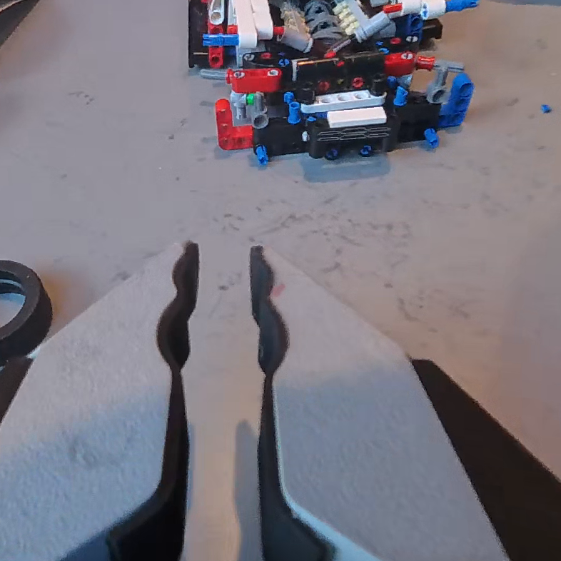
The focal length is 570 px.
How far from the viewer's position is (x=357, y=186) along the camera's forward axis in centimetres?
26.7

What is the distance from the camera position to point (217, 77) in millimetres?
324

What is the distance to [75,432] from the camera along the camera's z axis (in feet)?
0.256

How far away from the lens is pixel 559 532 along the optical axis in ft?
0.232

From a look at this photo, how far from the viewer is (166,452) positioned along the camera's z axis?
7.6 centimetres

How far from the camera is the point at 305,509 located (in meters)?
0.070
